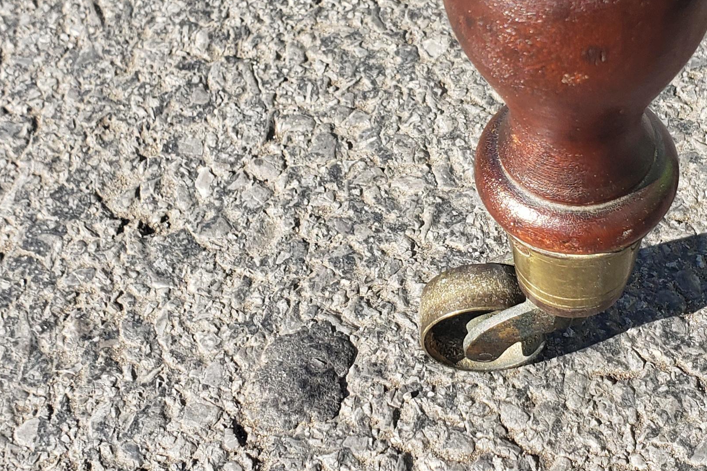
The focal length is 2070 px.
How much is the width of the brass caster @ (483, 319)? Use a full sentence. The width of the brass caster @ (483, 319) is 28 mm.
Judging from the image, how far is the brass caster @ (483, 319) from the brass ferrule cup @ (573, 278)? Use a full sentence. In the real scene, the brass caster @ (483, 319) and the brass ferrule cup @ (573, 278) are separated by 42 mm, point to point.
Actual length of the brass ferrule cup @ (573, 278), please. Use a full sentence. The overall length of the brass ferrule cup @ (573, 278) works out to 27 mm.
